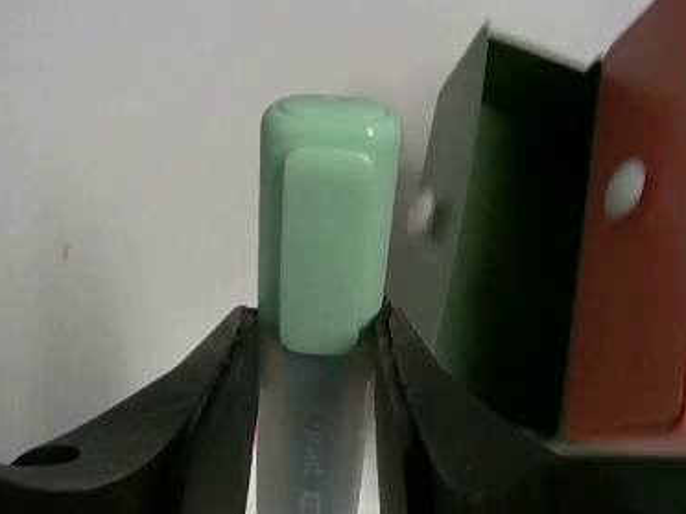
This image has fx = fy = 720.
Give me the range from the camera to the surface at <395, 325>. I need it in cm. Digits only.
13.3
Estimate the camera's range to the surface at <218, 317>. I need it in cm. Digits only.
40.9
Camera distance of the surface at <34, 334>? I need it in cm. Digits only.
38.4
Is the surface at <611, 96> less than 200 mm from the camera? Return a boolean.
False
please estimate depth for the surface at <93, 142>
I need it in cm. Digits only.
42.4
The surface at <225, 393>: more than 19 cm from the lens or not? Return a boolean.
False
